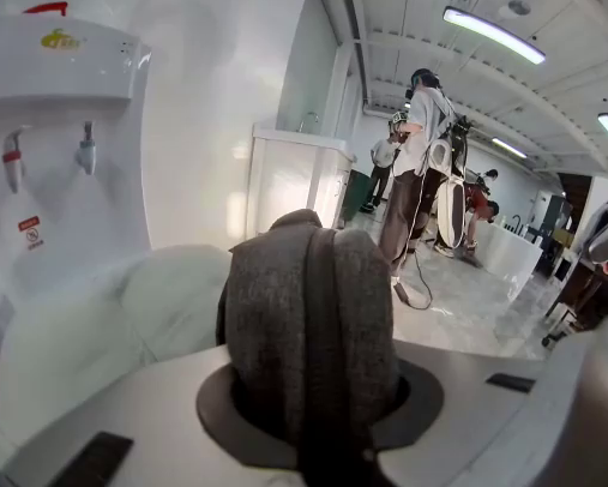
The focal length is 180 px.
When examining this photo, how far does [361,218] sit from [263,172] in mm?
1922

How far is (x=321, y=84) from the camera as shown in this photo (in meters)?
1.710

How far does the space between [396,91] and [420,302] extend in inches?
181.70

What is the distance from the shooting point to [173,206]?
0.594 metres

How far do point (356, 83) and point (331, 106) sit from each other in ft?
5.265

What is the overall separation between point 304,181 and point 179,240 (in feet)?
2.164

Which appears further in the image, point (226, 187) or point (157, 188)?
point (226, 187)

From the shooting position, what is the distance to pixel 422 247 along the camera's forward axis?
79.99 inches

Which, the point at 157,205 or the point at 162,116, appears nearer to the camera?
the point at 162,116

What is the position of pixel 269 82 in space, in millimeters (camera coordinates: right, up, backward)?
(-200, 913, -806)

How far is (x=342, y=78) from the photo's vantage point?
6.727 feet

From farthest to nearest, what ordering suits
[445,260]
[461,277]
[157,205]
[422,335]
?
[445,260] > [461,277] > [422,335] > [157,205]

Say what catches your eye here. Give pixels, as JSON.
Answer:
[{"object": "white water dispenser", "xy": [56, 120]}]

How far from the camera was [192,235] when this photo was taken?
732 millimetres

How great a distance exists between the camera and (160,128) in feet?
1.427

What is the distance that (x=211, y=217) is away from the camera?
0.812m

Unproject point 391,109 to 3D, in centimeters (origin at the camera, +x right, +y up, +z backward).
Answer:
(232.3, 355.9, -385.0)

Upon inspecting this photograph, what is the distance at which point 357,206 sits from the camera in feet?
7.220
